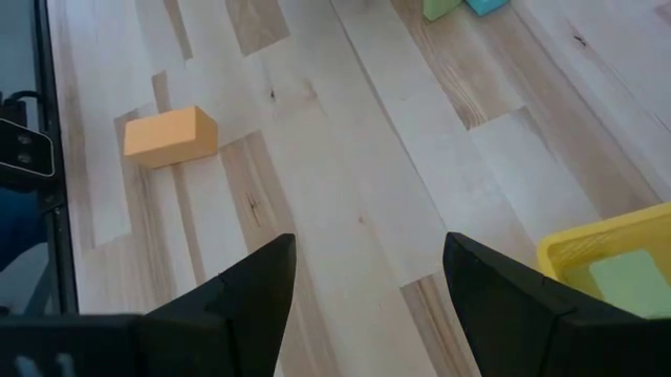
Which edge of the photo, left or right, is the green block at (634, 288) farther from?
left
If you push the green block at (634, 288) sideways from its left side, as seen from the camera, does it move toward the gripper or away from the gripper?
away from the gripper
